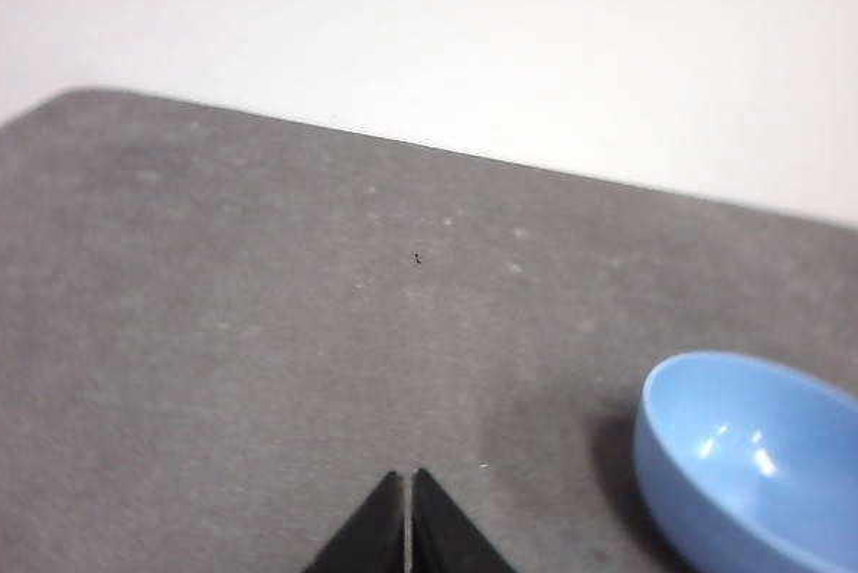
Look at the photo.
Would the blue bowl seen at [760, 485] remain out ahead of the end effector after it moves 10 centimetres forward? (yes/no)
Yes.

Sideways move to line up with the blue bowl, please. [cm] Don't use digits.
Seventeen centimetres right.

